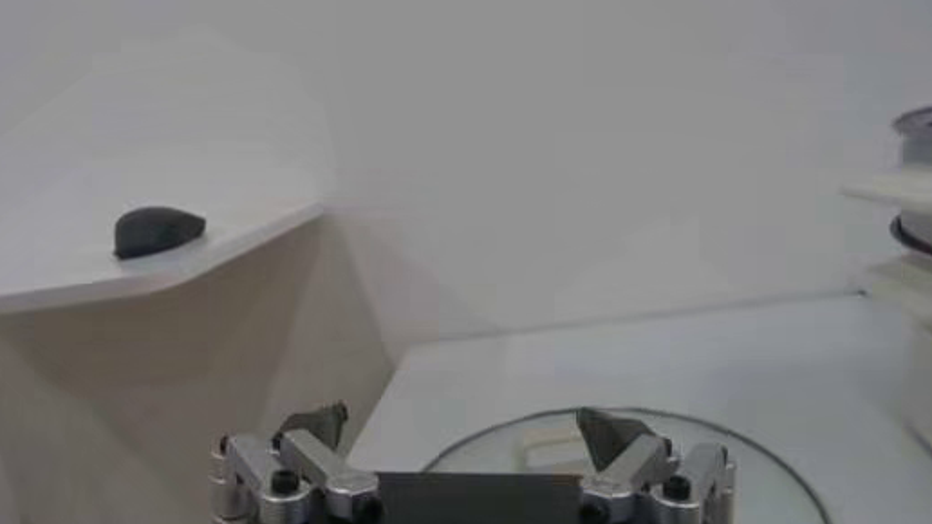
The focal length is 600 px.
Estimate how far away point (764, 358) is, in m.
0.58
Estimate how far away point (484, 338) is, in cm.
76.7
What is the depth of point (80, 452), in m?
0.94
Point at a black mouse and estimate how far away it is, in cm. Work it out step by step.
Position in the image: (152, 228)
Endpoints: (115, 237), (204, 219)
Apparent size = √((204 − 115)² + (237 − 219)²) = 91 px
True size ≈ 8.3 cm
Distance from the camera = focal length × true size / apparent size = 600 × 8.3 / 91 = 54.7 cm
